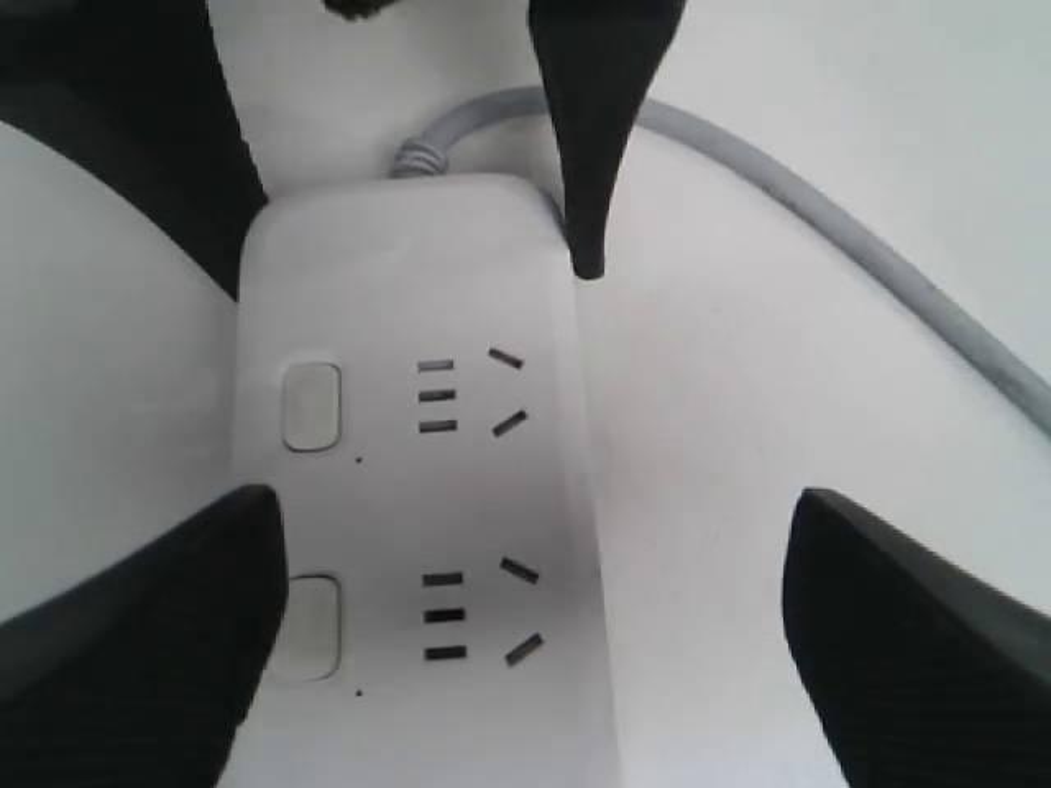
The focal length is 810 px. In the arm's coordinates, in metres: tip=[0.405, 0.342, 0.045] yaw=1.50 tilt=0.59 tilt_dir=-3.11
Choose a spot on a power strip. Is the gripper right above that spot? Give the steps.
Power strip: pixel (427, 494)
Spot straight below the gripper: (538, 579)
Error right in the picture: about -0.021 m
Error up in the picture: about 0.016 m
Picture right, in the arm's axes = (cos(yaw), sin(yaw)) = (cos(1.50), sin(1.50)) = (0.071, 0.997)
Picture up, in the arm's axes = (-sin(yaw), cos(yaw)) = (-0.997, 0.071)
Move = error right * picture right + error up * picture up = -0.021 * (0.071, 0.997) + 0.016 * (-0.997, 0.071) = (-0.017, -0.020) m
New position = tip + move = (0.405, 0.342) + (-0.017, -0.020) = (0.388, 0.322) m
Distance to move = sqrt((-0.017)^2 + (-0.020)^2) = 0.026 m
Lined up (within 0.02 m)? 0.026 >= 0.02, so no
